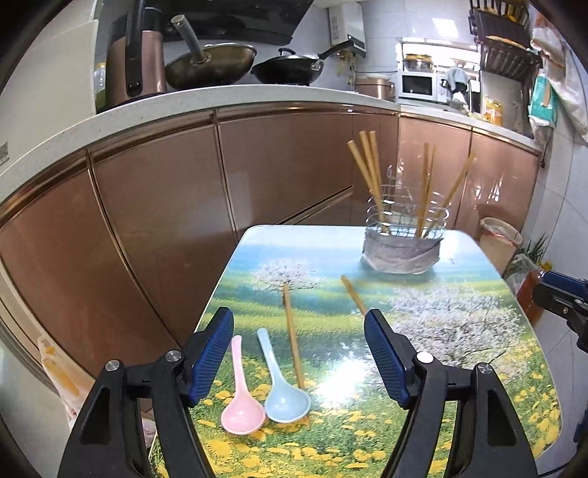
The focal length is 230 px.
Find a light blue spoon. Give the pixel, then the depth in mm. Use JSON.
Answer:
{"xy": [281, 390], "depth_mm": 221}

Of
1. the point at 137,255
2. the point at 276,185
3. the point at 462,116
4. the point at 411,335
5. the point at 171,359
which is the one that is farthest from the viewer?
the point at 462,116

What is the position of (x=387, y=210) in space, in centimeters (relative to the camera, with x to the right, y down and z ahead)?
(14.8, -6.7, 35.1)

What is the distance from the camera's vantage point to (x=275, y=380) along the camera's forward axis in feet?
0.766

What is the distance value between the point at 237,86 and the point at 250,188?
24.0 centimetres

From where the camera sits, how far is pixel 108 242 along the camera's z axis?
297 millimetres

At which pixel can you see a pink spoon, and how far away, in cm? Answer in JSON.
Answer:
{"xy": [240, 397], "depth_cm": 21.3}

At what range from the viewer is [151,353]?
1.396 ft

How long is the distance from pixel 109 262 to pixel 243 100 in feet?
1.371

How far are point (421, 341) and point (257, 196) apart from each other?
1.527 ft

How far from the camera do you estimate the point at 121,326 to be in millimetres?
348

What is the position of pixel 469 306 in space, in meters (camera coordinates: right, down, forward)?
(0.295, 0.097, 0.301)

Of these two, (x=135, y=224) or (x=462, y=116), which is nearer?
(x=135, y=224)

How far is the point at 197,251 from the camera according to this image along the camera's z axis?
18.21 inches

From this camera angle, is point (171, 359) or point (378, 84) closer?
point (171, 359)

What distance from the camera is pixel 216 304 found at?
34.8 centimetres

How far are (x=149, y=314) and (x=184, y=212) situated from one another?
0.778ft

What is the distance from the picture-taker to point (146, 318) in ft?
1.305

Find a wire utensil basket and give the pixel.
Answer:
(402, 241)

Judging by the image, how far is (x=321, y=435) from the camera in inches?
7.19
